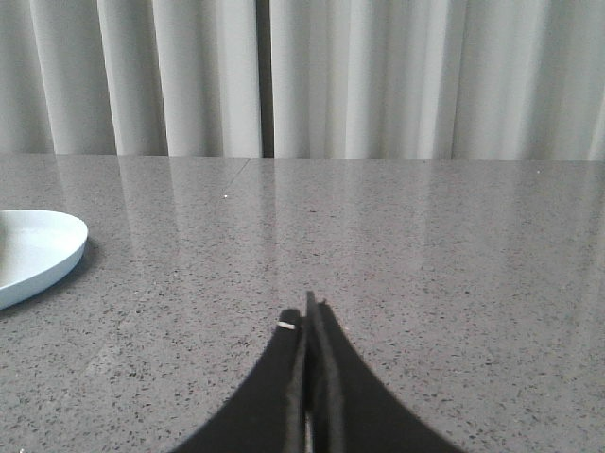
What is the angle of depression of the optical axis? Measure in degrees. 22 degrees
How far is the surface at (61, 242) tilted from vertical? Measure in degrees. 66 degrees
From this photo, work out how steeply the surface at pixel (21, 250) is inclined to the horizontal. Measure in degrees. 1 degree
